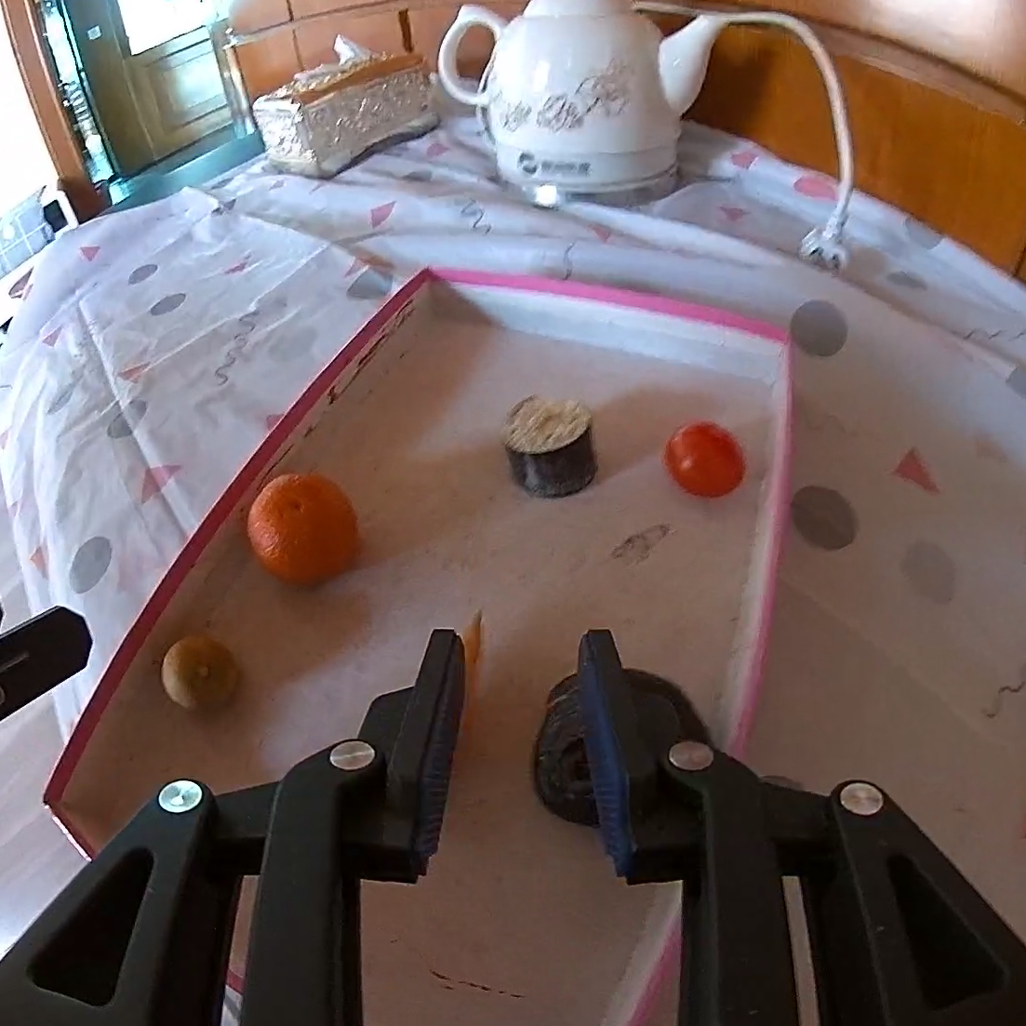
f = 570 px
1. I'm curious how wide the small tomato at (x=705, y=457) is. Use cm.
3.1 centimeters
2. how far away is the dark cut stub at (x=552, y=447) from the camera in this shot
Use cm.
20.1 centimeters
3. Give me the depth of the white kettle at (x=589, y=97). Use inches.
12.5 inches
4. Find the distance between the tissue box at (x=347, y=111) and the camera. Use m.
0.463 meters
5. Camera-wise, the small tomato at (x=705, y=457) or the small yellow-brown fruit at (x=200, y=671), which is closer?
the small yellow-brown fruit
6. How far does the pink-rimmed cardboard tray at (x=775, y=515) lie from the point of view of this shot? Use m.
0.174 meters
